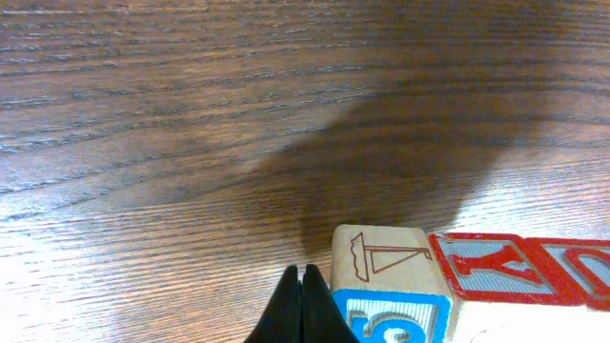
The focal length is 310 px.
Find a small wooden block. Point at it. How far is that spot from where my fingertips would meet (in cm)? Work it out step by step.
Where the fingertips would meet: at (303, 281), depth ≈ 9.5 cm
Small wooden block: at (388, 285), depth ≈ 7.9 cm
Ahead = object depth − fingertip depth = 7.9 − 9.5 = -1.6 cm
Right of the fingertips ≈ 2.2 cm
Down from the fingertips ≈ -0.5 cm
Distance = √(ahead² + right² + down²) = √((-1.6)² + 2.2² + (-0.5)²) = 2.8 cm
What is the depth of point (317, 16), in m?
0.08
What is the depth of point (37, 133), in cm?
7.3
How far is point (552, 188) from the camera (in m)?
0.13
